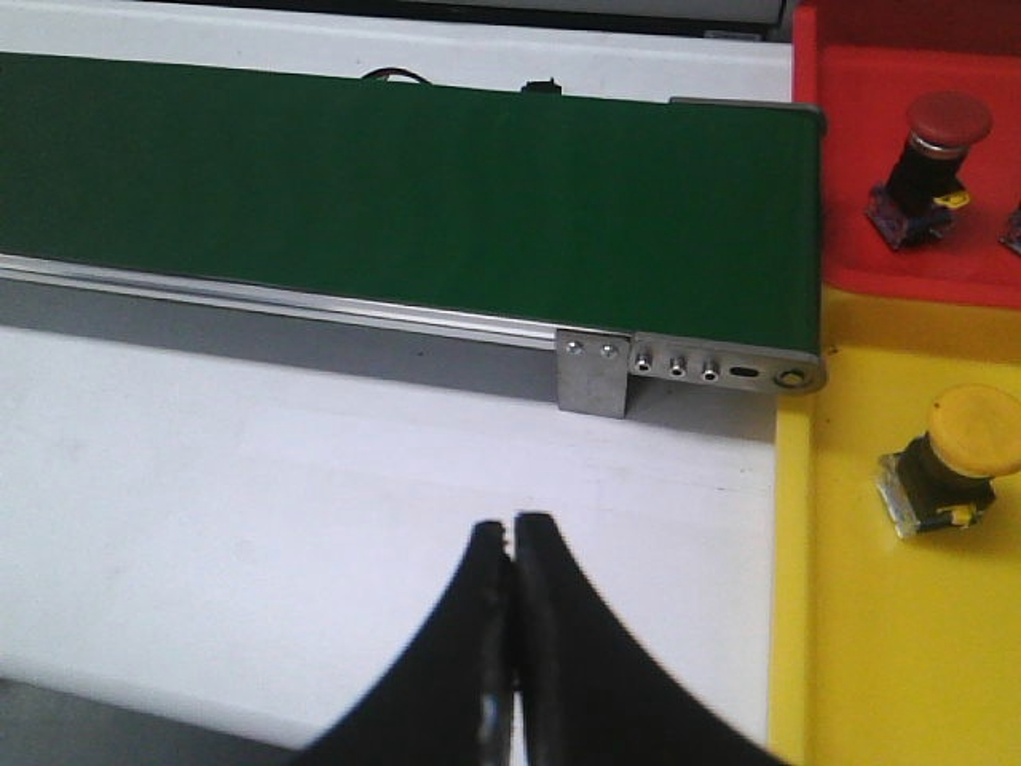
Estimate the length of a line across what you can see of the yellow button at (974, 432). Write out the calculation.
True span ~ 3.6 cm
Edges: (974, 385), (974, 476)
Span in the image = 476 - 385 = 91 px
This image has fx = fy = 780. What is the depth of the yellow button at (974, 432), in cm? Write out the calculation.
Distance from the camera = focal length * true span / span in the image = 780 * 3.6 / 91 = 30.9 cm
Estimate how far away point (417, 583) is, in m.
0.357
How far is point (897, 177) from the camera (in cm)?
41.0
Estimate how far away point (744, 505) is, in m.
0.365
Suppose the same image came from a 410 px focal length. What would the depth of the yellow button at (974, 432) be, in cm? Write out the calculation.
Distance from the camera = focal length * true span / span in the image = 410 * 3.6 / 91 = 16.2 cm
